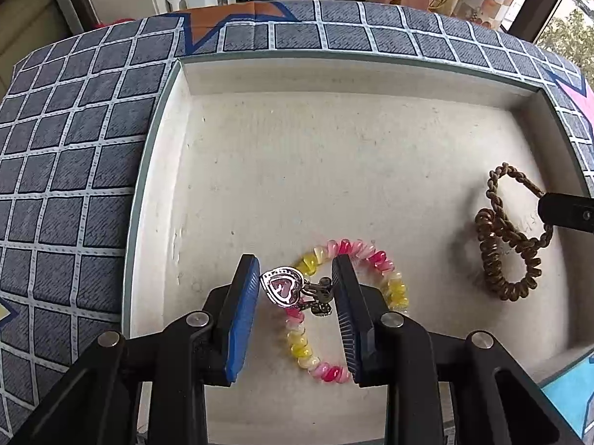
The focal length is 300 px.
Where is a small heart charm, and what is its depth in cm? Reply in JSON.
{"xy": [283, 286], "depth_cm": 12.5}
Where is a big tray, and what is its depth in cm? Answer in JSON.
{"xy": [157, 145], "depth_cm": 15.2}
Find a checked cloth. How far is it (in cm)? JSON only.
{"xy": [50, 155], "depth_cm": 17.8}
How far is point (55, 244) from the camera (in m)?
0.150
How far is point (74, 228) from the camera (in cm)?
15.6
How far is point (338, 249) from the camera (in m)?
0.148
